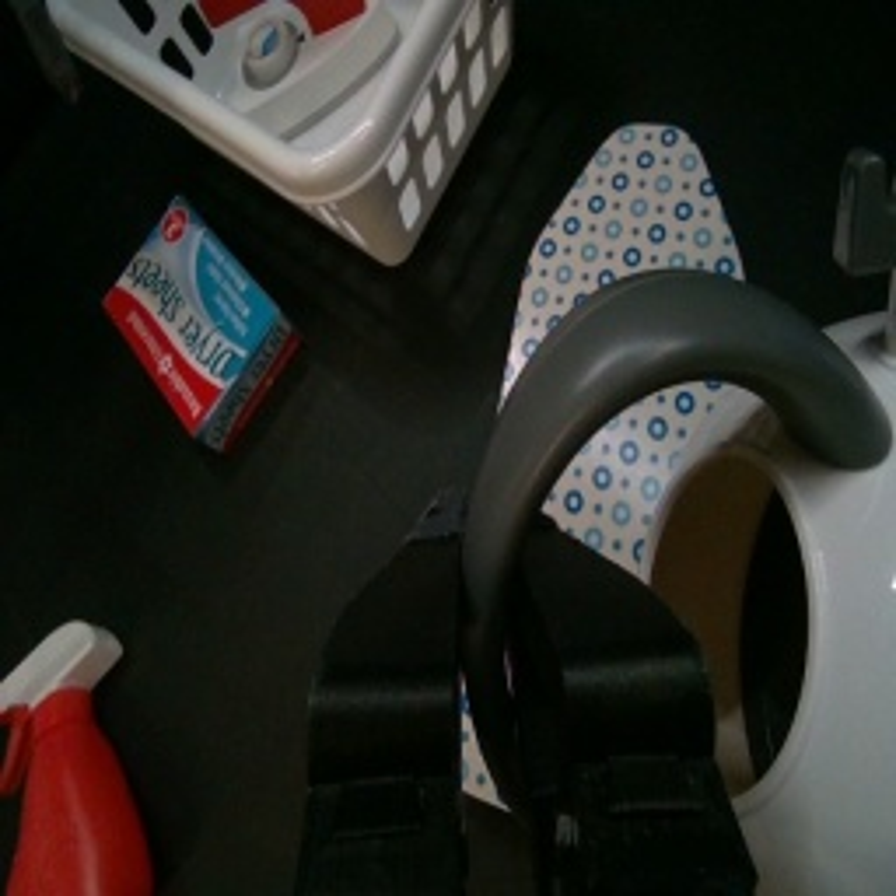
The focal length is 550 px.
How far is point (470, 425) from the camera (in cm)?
32.2
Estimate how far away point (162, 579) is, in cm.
35.3
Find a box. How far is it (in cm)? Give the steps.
Position in the image: (208, 334)
Edges: (135, 256), (257, 396)
Size in the image = sqrt((257 - 135)^2 + (396 - 256)^2) = 186 px
Actual size ≈ 12.4 cm
Depth = focal length * actual size / size in the image = 550 * 12.4 / 186 = 36.7 cm
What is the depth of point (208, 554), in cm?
34.9
